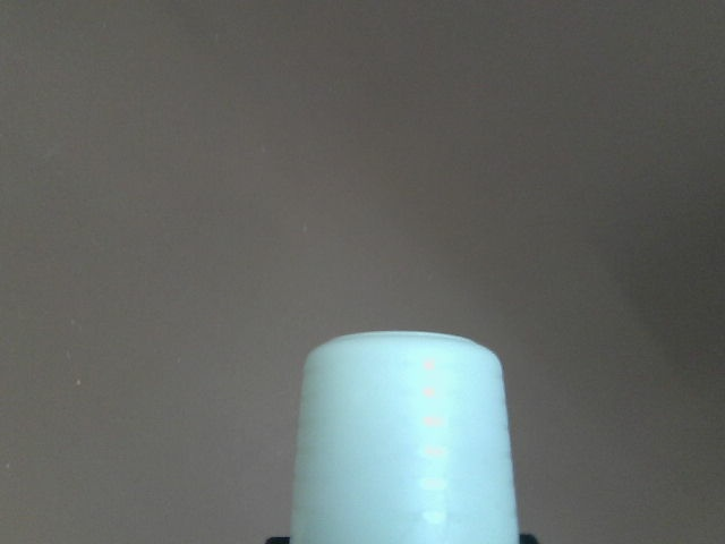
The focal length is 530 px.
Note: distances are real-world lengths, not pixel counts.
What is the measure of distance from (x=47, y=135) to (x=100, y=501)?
261 millimetres

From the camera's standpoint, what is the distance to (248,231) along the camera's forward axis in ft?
0.89

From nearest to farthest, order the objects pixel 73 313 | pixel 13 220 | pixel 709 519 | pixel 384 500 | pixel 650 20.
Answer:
1. pixel 384 500
2. pixel 650 20
3. pixel 13 220
4. pixel 73 313
5. pixel 709 519

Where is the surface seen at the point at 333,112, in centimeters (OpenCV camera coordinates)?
(-1.3, -7.4, 24.1)

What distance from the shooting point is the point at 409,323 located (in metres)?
0.29

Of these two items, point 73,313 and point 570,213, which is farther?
point 73,313

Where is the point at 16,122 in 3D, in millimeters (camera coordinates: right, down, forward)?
(-169, -74, 256)

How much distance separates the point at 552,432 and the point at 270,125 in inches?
9.26

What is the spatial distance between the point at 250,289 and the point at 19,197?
129mm

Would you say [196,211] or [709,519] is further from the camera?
[709,519]

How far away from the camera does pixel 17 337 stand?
0.32 meters

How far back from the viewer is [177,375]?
31.9 centimetres

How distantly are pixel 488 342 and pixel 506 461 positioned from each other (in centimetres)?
18.0

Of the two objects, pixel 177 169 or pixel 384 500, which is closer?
pixel 384 500

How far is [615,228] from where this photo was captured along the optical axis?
25.4 centimetres

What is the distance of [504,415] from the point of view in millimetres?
121

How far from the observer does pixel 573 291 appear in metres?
0.27

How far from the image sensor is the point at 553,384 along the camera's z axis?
29.7 centimetres

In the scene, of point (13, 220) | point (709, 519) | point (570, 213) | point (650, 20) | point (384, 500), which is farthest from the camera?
point (709, 519)

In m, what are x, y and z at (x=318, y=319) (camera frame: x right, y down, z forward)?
(-0.024, 0.024, 0.292)

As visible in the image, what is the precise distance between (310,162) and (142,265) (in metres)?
0.11

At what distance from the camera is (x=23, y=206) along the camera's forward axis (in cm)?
27.7

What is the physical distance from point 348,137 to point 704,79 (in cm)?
15.3
